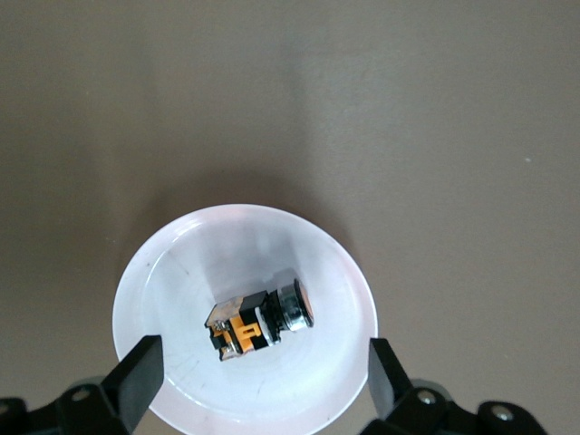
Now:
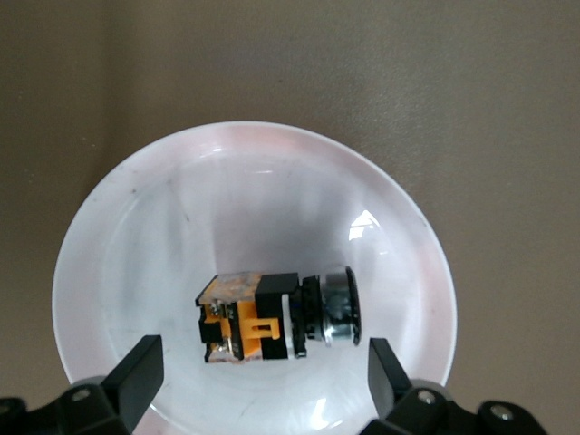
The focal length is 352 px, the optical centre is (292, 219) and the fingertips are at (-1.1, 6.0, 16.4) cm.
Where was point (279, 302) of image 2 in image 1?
[254, 313]
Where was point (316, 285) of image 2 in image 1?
[276, 296]
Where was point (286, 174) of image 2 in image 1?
[243, 229]
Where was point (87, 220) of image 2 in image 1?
[124, 292]
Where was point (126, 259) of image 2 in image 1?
[155, 309]
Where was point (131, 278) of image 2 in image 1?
[161, 320]
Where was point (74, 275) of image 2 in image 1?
[125, 328]
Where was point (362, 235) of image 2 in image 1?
[303, 254]
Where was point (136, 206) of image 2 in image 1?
[152, 273]
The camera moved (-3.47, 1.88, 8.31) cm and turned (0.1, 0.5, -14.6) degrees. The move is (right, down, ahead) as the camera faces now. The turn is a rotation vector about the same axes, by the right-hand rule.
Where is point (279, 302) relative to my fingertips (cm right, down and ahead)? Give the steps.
In image 1: (254, 313)
Lens distortion: small
Corrected for the turn = (254, 313) rotated by (-0.1, -0.5, 14.6) degrees = (228, 301)
Disparity in x = 228 - 279 = -51 px
Pixels from centre = 228 - 292 = -64 px
Depth = (focal length * move right - pixels from centre * move ahead) / disparity = (352 * (-3.47) - (-64) * 8.31) / (-51) = (-1221.44 - (-531.84)) / (-51) = -689.6 / (-51) = 13.5 cm
Right of the camera = (x - centre x) * depth / focal length = (279 - 292) * 13.5 / 352 = -0.5 cm
Down from the camera = (y - centre y) * depth / focal length = (302 - 219) * 13.5 / 352 = 3.2 cm
Offset = (right, down, depth) - fingertips = (-0.5, 3.2, 13.5) - (-1.1, 6.0, 16.4) = (0.6, -2.8, -2.9) cm
Between the fingers? no
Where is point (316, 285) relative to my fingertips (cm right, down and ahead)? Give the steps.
In image 1: (276, 296)
Lens distortion: small
Corrected for the turn = (276, 296) rotated by (-0.1, -0.5, 14.6) degrees = (254, 290)
Disparity in x = 254 - 316 = -62 px
Pixels from centre = 254 - 292 = -38 px
Depth = (focal length * move right - pixels from centre * move ahead) / disparity = (352 * (-3.47) - (-38) * 8.31) / (-62) = (-1221.44 - (-315.78)) / (-62) = -905.66 / (-62) = 14.6 cm
Right of the camera = (x - centre x) * depth / focal length = (316 - 292) * 14.6 / 352 = 1.0 cm
Down from the camera = (y - centre y) * depth / focal length = (285 - 219) * 14.6 / 352 = 2.7 cm
Offset = (right, down, depth) - fingertips = (1.0, 2.7, 14.6) - (-1.1, 6.0, 16.4) = (2.1, -3.3, -1.8) cm
Between the fingers? no
